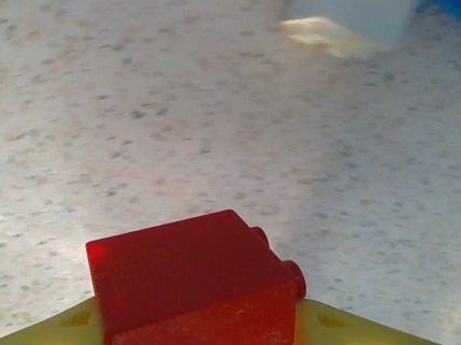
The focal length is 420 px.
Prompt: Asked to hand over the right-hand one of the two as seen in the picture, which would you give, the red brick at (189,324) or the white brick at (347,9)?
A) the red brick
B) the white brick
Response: B) the white brick

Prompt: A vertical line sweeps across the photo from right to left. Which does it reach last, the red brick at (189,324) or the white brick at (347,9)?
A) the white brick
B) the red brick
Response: B) the red brick

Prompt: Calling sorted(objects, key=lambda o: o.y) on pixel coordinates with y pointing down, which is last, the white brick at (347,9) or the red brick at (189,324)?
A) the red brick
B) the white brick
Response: A) the red brick

